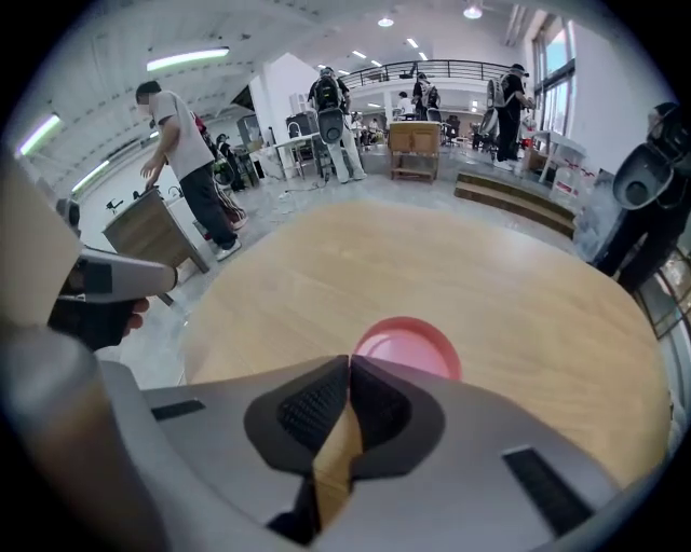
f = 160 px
Which one's further back, the point at column 445, row 258 or the point at column 303, row 344?
point at column 445, row 258
From this vantage point, how far off is the point at column 241, row 283 in centimeters?
23.2
Assess if the point at column 290, row 308 is at a larger distance from the camera than the point at column 323, row 203. Return a boolean.
false
Tell me the distance from the camera to the point at column 352, row 264. Give it in centimeters.
22.6
How far apart are the point at column 352, row 264 and the point at column 323, row 203 in real space, point to point in centimeters?
163.3
Is the point at column 280, row 130 out past 100 centimeters from the camera? Return a boolean.
true
